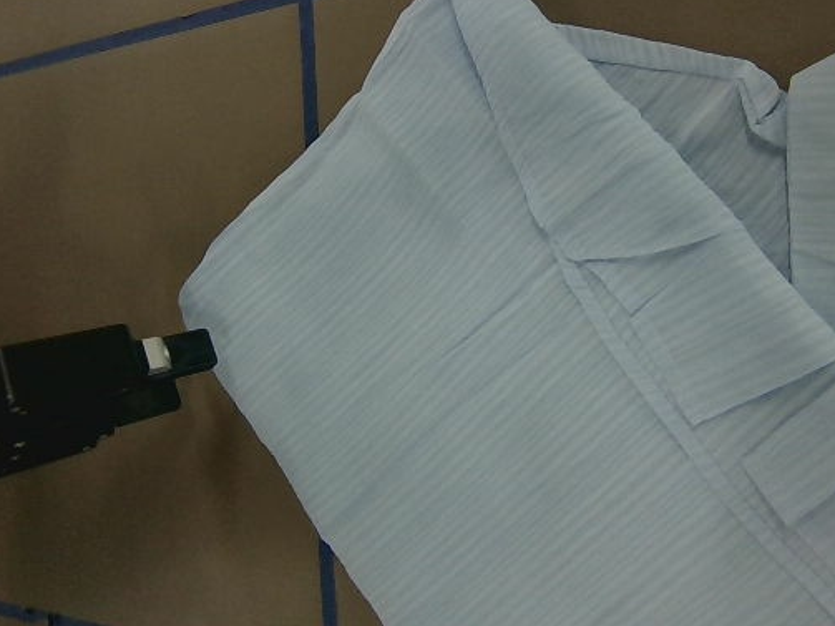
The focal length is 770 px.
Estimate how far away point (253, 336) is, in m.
0.449
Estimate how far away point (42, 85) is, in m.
0.545
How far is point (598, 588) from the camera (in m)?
0.352
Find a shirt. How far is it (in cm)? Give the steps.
Pixel: (532, 377)
Endpoints: (298, 494), (811, 235)
Apparent size = √((811 - 298)² + (494 - 235)²) = 575 px
True size ≈ 29.3 cm
Distance = focal length × true size / apparent size = 770 × 29.3 / 575 = 39.2 cm
